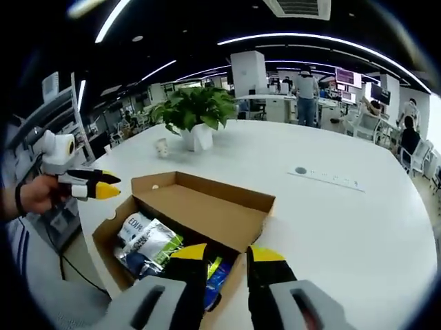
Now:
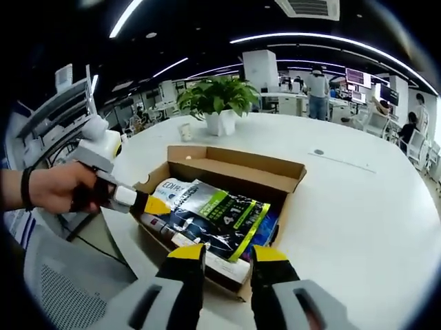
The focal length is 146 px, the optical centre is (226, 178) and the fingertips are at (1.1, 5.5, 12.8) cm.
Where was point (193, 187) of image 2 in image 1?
[151, 229]
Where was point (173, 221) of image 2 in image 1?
[132, 265]
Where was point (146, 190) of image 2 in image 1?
[113, 227]
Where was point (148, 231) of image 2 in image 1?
[120, 265]
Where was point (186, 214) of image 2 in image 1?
[143, 260]
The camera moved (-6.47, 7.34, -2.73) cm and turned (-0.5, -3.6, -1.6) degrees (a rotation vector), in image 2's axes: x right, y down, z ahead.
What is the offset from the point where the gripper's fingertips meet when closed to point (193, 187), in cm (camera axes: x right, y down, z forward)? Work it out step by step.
In image 1: (151, 229)
Lens distortion: too large to triangulate
Estimated depth ≈ 27.5 cm
Right of the camera ≈ -6.5 cm
Down from the camera ≈ 1.8 cm
From the fingertips = (right, down, depth) − fingertips = (-6.5, 1.8, 27.5) − (1.1, 5.5, 12.8) = (-7.6, -3.7, 14.7) cm
Between the fingers? no
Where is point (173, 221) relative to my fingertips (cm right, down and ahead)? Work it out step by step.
In image 1: (132, 265)
Lens distortion: too large to triangulate
Estimated depth ≈ 21.0 cm
Right of the camera ≈ -8.4 cm
Down from the camera ≈ 6.7 cm
From the fingertips = (right, down, depth) − fingertips = (-8.4, 6.7, 21.0) − (1.1, 5.5, 12.8) = (-9.5, 1.2, 8.2) cm
Between the fingers? no
